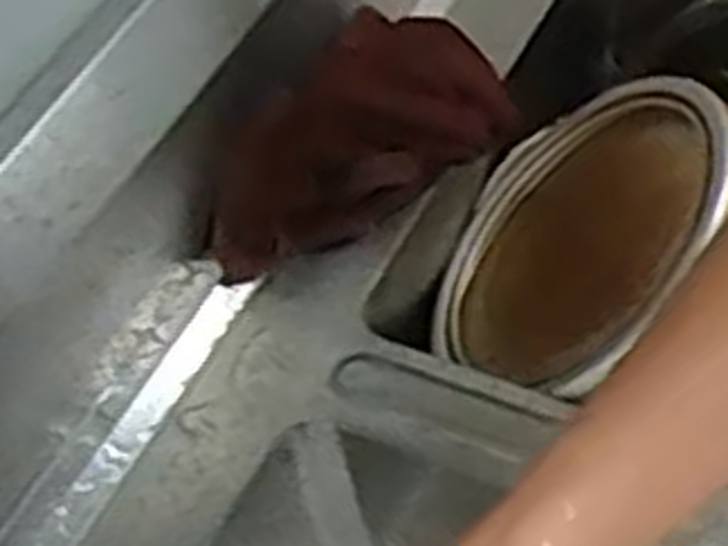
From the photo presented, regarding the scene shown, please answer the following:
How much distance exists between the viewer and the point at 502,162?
78.1 centimetres

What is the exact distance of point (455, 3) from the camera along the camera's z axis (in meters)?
0.80

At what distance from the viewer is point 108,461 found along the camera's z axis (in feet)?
2.16

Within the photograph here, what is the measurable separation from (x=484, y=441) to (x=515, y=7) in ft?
0.88

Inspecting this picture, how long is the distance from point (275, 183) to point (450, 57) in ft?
0.40

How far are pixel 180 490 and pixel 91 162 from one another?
0.15m

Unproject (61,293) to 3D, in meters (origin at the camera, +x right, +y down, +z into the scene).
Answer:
(-0.127, 0.008, 0.629)

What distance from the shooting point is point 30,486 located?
0.64 m

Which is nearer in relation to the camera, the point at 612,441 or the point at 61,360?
the point at 612,441

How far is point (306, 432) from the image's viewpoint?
0.66 m

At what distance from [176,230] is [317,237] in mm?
70

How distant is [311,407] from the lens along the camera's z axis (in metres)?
0.66

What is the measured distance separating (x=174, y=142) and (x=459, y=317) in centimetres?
19.6

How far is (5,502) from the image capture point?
0.63 meters

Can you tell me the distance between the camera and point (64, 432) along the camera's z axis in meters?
0.65

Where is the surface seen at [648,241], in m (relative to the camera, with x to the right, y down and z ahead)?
(0.135, -0.015, 0.680)

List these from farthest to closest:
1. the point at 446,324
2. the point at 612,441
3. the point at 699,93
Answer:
the point at 446,324
the point at 699,93
the point at 612,441

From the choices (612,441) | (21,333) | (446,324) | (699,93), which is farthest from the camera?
(446,324)

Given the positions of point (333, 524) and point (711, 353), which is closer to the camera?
point (711, 353)

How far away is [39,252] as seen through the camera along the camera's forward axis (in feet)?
2.00

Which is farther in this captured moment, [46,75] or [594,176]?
[594,176]

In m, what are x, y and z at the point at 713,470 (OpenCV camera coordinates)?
(0.106, 0.060, 0.434)

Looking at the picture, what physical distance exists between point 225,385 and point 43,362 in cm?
8.3
